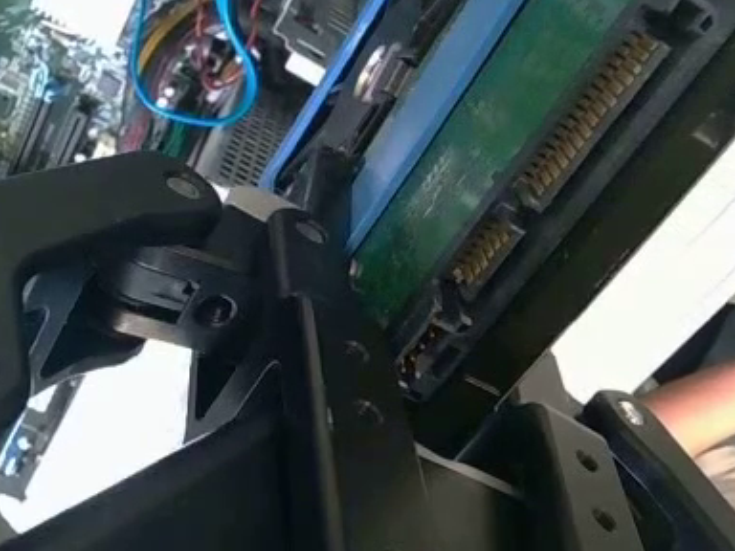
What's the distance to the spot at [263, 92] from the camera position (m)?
0.379
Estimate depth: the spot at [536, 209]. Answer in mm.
103
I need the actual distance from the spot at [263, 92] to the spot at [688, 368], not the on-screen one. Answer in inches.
21.0
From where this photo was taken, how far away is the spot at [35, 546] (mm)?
61
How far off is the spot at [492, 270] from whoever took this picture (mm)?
107
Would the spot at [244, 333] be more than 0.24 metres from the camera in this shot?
No
